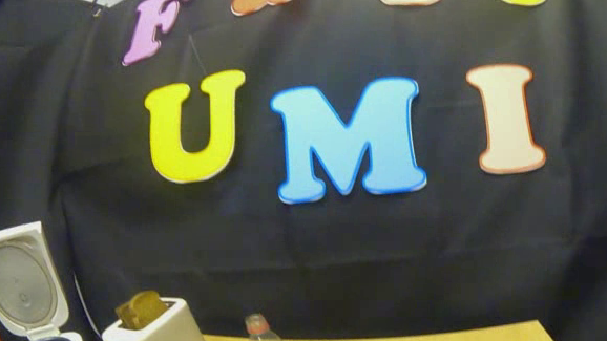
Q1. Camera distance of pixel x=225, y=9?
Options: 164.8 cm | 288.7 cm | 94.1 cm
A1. 94.1 cm

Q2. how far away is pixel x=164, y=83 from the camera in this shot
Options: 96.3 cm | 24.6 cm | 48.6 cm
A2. 96.3 cm

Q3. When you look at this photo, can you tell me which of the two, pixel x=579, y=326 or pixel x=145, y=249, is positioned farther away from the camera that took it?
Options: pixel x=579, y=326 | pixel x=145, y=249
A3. pixel x=145, y=249

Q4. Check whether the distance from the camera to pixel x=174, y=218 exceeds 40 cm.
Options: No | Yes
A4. Yes

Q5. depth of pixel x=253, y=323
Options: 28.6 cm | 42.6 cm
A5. 42.6 cm

